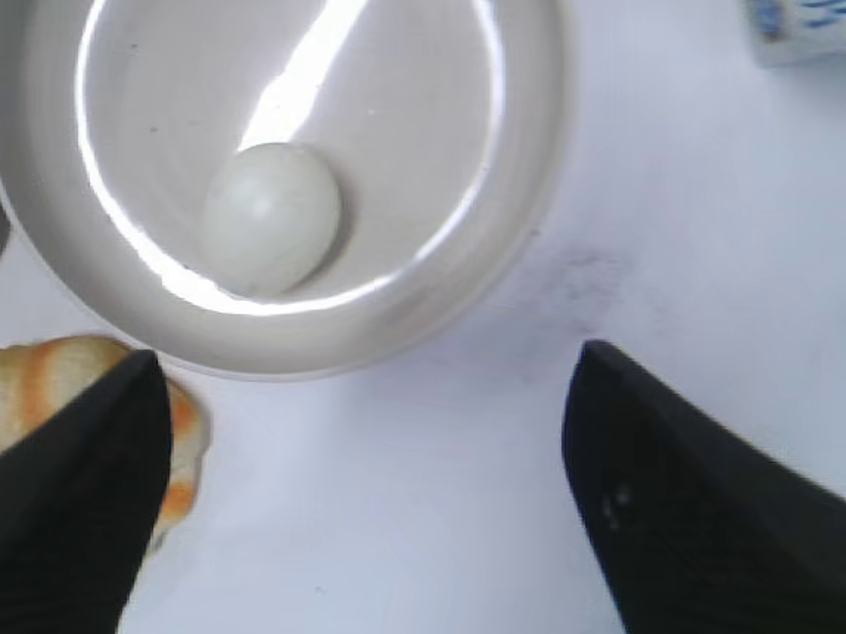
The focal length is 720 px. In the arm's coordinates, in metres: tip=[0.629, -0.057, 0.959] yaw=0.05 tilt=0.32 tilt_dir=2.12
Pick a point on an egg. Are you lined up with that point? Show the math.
Egg: pixel (274, 218)
Where the gripper would land: (426, 262)
Gap right in the picture: about -0.053 m
Gap up in the picture: about 0.018 m
Picture right, in the arm's axes = (cos(yaw), sin(yaw)) = (cos(0.05), sin(0.05)) = (0.999, 0.050)
Picture up, in the arm's axes = (-sin(yaw), cos(yaw)) = (-0.050, 0.999)
Move = gap right * picture right + gap up * picture up = -0.053 * (0.999, 0.050) + 0.018 * (-0.050, 0.999) = (-0.054, 0.015) m
Goal = tip + move = (0.629, -0.057) + (-0.054, 0.015) = (0.575, -0.042) m
Length of the move = sqrt((-0.054)^2 + 0.015^2) = 0.056 m
Lined up (within 0.02 m)? 0.056 >= 0.02, so no
